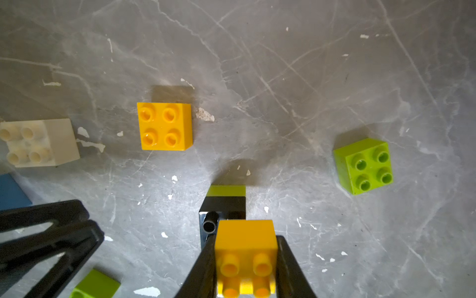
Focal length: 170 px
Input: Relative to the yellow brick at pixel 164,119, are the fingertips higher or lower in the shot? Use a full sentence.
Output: The fingertips are lower in the shot.
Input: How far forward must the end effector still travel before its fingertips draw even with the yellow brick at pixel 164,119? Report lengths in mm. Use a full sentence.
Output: Looking down the gripper's axis, the fingertips are behind the yellow brick at pixel 164,119 by 48 millimeters.
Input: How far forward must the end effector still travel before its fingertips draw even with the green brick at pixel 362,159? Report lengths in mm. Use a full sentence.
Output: Looking down the gripper's axis, the fingertips are behind the green brick at pixel 362,159 by 44 millimeters.
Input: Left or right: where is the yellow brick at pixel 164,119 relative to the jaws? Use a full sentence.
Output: In the photo, the yellow brick at pixel 164,119 is found to the left of the gripper.
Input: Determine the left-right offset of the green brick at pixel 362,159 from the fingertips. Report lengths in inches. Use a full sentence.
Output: The side offset from the fingertips to the green brick at pixel 362,159 works out to 3.4 inches right.
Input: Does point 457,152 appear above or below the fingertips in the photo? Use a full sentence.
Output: In the photo, point 457,152 is above the fingertips.
